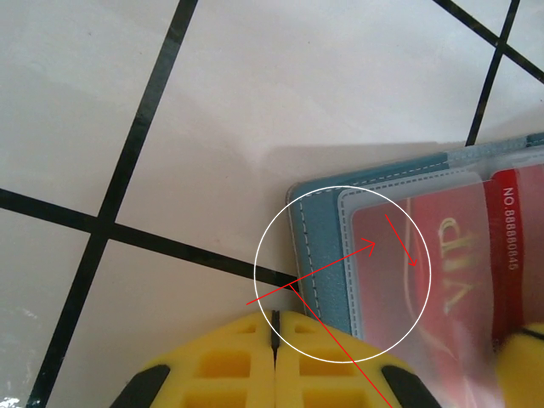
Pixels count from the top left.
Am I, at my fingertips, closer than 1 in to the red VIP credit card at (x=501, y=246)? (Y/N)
N
